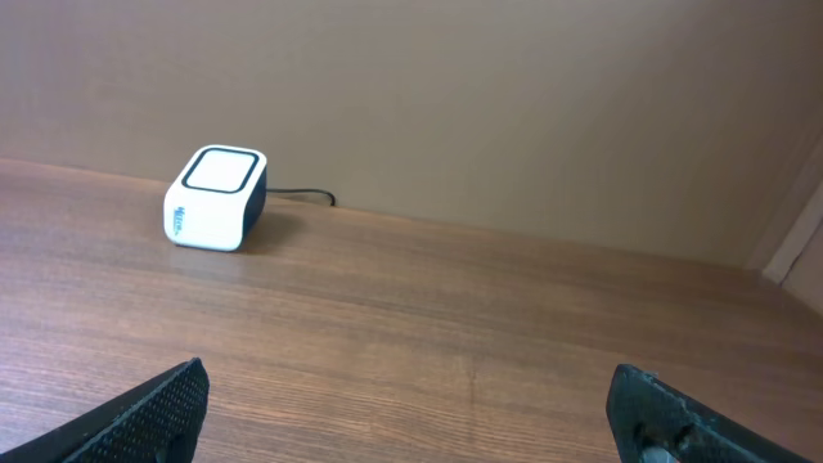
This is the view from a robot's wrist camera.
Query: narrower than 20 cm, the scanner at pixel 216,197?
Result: Yes.
